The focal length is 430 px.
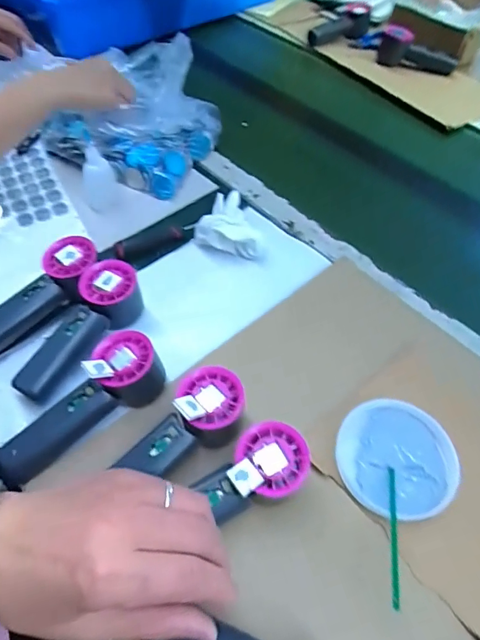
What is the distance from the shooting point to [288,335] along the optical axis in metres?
0.66

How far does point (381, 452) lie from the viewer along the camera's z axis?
1.254 ft

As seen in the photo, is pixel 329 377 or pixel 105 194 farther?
pixel 329 377

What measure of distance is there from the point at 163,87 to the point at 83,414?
528 mm

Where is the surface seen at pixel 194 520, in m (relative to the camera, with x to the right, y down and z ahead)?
(-0.026, 0.114, 0.243)

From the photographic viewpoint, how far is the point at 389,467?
37.4cm

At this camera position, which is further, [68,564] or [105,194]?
[105,194]

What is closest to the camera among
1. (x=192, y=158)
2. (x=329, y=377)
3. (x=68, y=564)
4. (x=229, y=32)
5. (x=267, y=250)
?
(x=68, y=564)

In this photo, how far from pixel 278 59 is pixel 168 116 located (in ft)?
1.68

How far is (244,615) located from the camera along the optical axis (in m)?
0.33

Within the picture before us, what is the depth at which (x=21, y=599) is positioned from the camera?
0.21m

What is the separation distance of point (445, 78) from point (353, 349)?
610mm

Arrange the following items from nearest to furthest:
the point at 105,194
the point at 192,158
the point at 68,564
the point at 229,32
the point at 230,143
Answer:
1. the point at 68,564
2. the point at 105,194
3. the point at 192,158
4. the point at 230,143
5. the point at 229,32

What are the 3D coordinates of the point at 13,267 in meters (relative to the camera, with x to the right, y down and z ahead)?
(-0.308, -0.072, 0.583)

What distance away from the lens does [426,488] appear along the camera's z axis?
36.6cm

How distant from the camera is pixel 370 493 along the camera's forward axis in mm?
362

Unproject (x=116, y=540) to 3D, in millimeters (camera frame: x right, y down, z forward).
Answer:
(-61, 109, 212)

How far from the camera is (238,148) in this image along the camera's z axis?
816mm

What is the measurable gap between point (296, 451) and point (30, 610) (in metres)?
0.20

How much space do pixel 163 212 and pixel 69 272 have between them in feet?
0.59

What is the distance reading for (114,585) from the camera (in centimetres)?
20.2

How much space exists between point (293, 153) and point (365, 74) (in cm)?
25.9

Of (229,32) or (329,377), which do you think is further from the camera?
(229,32)
